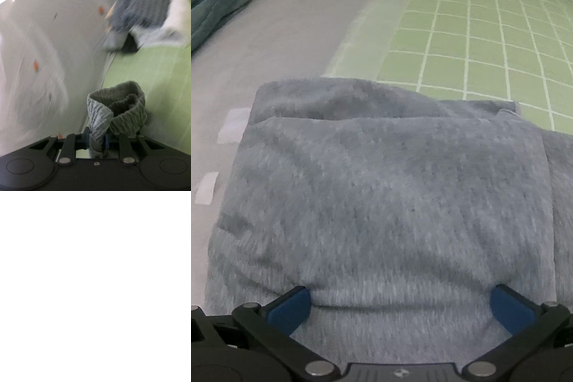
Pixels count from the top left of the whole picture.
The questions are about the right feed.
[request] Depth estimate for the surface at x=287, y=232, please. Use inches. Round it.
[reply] 6 inches
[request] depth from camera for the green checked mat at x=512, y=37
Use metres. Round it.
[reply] 0.26 metres
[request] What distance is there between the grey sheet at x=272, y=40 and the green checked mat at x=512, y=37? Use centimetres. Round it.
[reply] 29 centimetres
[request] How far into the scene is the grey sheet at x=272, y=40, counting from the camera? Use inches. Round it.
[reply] 12 inches
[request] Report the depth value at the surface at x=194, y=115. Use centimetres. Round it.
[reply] 26 centimetres
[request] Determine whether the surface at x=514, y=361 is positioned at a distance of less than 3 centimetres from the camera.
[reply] Nope
